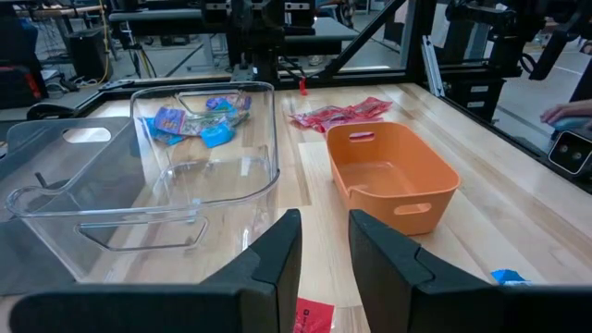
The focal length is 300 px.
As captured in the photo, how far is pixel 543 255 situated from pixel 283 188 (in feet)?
0.869

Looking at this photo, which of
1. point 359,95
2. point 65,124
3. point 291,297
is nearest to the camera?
point 291,297

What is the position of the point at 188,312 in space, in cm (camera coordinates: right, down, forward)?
(-1.3, 1.7, 3.6)

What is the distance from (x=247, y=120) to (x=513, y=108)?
2.980m

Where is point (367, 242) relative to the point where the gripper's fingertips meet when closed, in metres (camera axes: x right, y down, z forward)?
(0.009, 0.001, -0.026)

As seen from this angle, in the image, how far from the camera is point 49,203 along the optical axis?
0.217 meters

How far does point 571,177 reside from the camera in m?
0.357

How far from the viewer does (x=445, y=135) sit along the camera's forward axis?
1.572 feet

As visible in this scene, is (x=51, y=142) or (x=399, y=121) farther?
(x=399, y=121)

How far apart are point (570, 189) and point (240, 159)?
41.4cm

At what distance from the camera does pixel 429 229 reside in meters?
0.286

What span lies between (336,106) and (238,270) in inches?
22.36

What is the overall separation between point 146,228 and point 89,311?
1.017ft

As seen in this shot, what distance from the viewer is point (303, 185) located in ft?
1.221

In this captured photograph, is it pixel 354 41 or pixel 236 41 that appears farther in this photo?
pixel 236 41

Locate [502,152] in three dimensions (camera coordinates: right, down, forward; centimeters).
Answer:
(29.5, -2.5, 42.9)

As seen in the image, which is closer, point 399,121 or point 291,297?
point 291,297

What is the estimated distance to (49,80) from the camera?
377.7 centimetres

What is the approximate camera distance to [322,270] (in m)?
0.261

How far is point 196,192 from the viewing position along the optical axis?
0.363 meters

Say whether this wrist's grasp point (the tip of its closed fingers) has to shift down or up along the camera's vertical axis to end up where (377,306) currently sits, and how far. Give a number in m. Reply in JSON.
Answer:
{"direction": "down", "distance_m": 0.017}

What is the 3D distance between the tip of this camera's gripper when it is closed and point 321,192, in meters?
0.249

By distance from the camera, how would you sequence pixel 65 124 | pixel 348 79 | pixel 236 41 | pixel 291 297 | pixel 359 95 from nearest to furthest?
1. pixel 291 297
2. pixel 65 124
3. pixel 359 95
4. pixel 348 79
5. pixel 236 41

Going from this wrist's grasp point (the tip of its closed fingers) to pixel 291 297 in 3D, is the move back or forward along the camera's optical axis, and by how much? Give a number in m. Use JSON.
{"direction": "back", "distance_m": 0.032}

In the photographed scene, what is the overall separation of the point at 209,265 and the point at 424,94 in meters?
0.579

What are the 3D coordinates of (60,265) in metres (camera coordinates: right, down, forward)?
(-0.207, 0.083, 0.258)

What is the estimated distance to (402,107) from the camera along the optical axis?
0.590 meters
